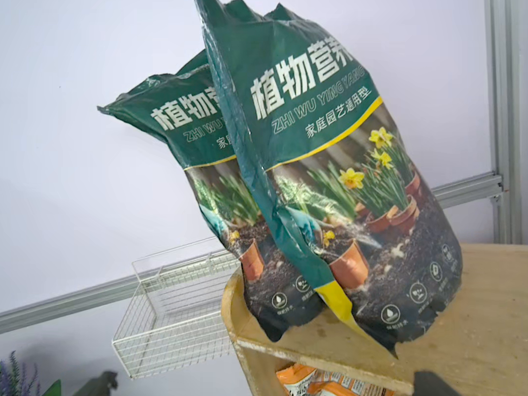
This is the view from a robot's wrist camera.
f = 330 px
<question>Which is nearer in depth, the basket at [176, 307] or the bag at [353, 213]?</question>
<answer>the bag</answer>
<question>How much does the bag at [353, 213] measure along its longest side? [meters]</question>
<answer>around 0.298 meters</answer>
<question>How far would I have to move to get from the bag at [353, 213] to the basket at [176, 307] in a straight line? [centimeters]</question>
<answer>around 50.5 centimeters</answer>
